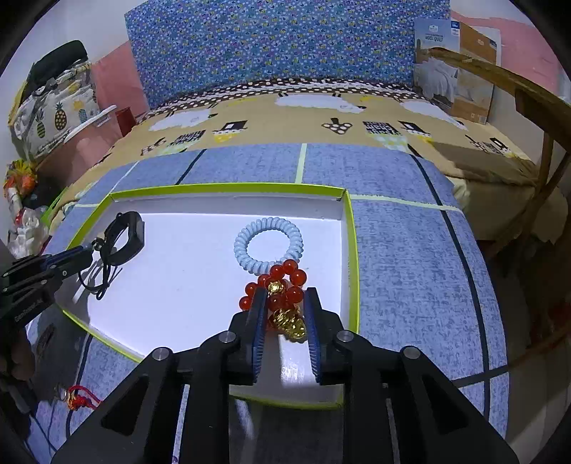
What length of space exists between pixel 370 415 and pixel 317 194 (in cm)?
15.7

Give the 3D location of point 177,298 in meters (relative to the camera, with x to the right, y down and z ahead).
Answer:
(-0.080, 0.044, 0.147)

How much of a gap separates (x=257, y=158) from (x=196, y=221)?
0.394 ft

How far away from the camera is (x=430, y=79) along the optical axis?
70.4cm

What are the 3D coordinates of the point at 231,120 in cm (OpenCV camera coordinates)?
(-16.7, -38.1, 61.7)

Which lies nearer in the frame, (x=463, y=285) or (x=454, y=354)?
(x=454, y=354)

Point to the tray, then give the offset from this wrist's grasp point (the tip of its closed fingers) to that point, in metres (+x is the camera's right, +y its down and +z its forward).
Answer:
(351,250), offset (0.041, -0.030, 0.004)

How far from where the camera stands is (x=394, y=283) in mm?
141

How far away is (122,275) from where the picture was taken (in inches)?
6.45

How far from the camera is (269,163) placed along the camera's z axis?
10.11 inches

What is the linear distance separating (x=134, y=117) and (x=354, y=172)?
150.3 centimetres

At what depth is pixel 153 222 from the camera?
0.680ft

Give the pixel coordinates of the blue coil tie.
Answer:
(269, 244)

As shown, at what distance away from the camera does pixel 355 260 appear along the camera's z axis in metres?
0.122

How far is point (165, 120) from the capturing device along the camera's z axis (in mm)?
773

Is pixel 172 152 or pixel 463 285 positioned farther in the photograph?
pixel 172 152

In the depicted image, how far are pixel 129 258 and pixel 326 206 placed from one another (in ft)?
0.625

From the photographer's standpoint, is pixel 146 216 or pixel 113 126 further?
pixel 113 126

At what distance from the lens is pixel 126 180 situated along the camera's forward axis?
0.294 meters
